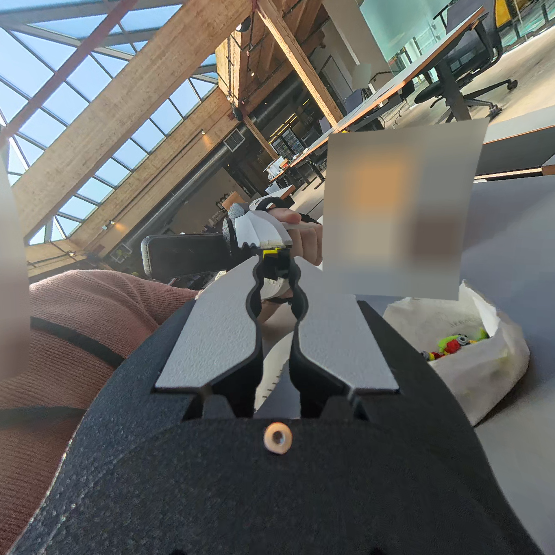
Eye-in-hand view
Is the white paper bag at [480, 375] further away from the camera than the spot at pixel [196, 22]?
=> no
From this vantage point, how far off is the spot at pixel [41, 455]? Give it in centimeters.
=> 21.8 cm
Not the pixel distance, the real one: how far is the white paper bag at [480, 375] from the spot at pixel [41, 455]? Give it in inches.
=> 14.7 in
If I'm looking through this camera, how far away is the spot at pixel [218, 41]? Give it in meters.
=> 3.624 m
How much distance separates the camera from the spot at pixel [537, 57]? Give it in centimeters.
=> 225.8 cm
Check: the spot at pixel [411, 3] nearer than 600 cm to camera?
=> yes
